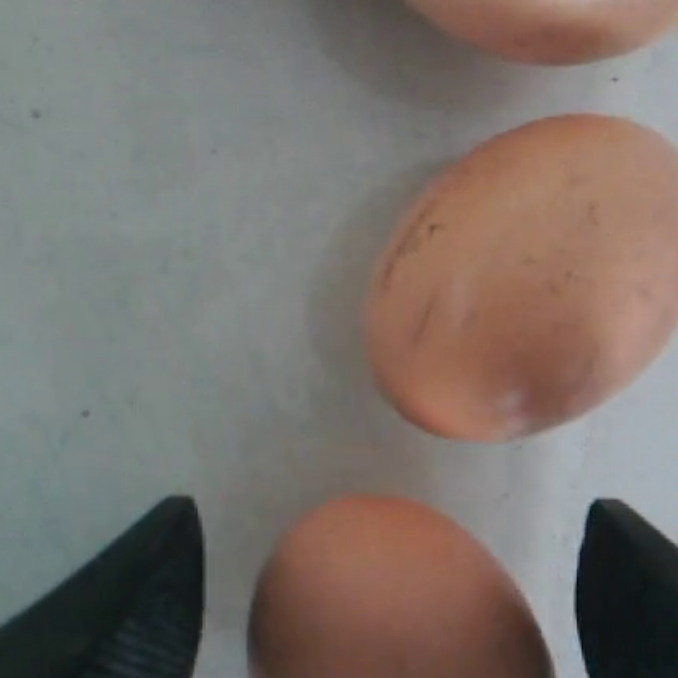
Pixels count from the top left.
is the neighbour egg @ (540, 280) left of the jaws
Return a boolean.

False

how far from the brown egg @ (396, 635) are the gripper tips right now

Estimated at 20 mm.

